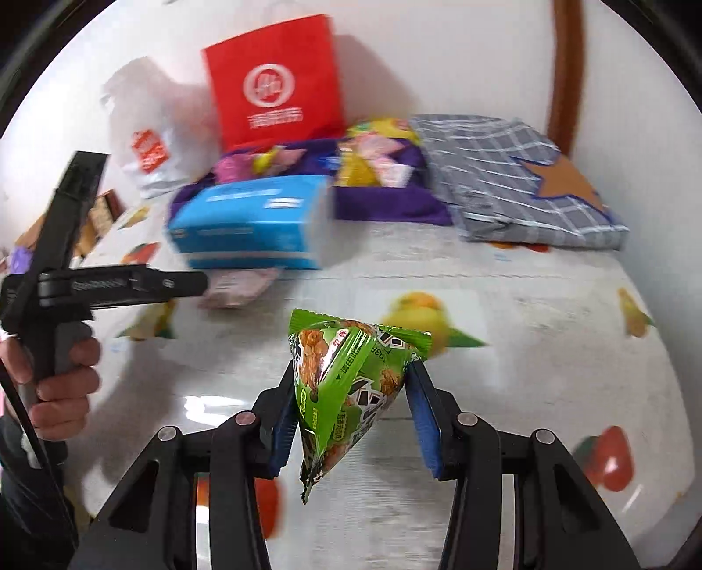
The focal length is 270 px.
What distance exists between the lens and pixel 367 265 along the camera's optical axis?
0.778 feet

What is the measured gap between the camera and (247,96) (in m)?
0.35

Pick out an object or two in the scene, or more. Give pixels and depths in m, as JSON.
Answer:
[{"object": "green triangular snack packet", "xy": [347, 386], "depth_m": 0.083}, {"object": "fruit-print tablecloth", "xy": [549, 350], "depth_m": 0.162}]

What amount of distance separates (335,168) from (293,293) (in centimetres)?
23.5

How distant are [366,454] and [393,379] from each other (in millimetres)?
67

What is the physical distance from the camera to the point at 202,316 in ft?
0.69

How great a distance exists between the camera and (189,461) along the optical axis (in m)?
0.06

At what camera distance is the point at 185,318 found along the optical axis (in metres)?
0.21

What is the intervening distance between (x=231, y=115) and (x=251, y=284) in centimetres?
39.7

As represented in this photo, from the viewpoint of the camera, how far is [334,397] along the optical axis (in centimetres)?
8.2

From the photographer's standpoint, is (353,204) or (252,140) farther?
(252,140)

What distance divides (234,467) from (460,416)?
68 mm

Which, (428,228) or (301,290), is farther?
(428,228)

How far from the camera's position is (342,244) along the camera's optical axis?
0.851 ft

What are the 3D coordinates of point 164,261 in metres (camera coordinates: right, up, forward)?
(-0.240, 0.046, 0.275)

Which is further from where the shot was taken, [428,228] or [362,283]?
[428,228]

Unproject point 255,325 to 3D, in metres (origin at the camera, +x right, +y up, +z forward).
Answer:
(-0.080, -0.021, 0.201)

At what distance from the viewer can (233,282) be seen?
0.674 ft
